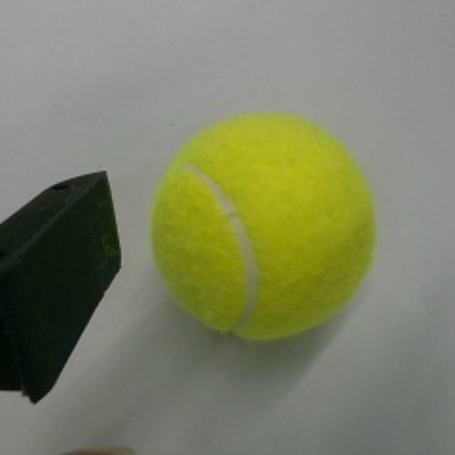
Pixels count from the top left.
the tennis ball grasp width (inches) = 2.3
